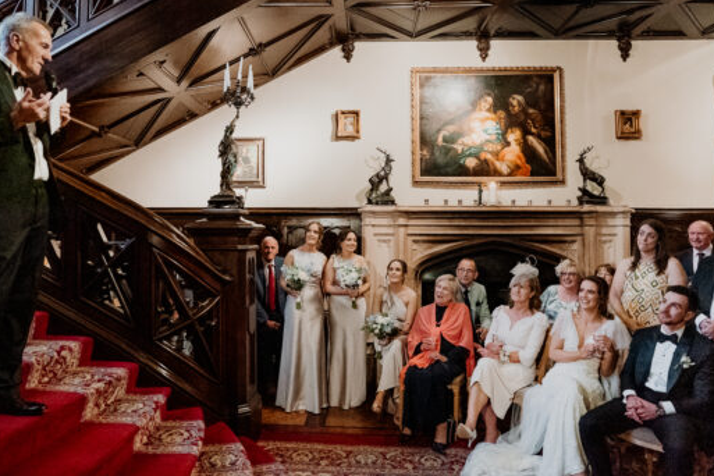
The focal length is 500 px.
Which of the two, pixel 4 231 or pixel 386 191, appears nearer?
pixel 4 231

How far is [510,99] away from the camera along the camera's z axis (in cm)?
689

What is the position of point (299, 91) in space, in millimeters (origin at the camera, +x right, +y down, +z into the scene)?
(-802, -2040, 6860)

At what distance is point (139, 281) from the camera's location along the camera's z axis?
3.27 meters

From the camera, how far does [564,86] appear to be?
6891mm

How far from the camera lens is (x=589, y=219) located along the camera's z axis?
6488mm

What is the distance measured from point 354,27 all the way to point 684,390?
534 centimetres

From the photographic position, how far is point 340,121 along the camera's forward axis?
683cm

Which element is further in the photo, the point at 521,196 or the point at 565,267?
the point at 521,196

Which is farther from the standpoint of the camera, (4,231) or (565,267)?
(565,267)

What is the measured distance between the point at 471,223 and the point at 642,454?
317cm

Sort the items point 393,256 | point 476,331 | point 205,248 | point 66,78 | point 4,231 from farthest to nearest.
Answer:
point 393,256
point 476,331
point 66,78
point 205,248
point 4,231

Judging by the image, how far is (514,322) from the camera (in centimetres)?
425

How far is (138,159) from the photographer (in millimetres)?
6860

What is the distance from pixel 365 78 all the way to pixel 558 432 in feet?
16.6

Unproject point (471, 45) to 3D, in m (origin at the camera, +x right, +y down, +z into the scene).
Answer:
(1.56, -2.66, 6.93)

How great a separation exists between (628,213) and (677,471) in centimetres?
432

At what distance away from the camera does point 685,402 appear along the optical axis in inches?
121

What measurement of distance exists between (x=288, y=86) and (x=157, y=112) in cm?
178

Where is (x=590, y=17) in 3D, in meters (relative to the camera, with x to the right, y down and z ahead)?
(2.88, -2.74, 6.30)

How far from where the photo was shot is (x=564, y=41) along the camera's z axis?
22.7ft

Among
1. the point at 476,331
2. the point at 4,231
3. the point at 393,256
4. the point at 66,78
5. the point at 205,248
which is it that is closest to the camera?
the point at 4,231

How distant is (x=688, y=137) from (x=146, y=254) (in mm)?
6969
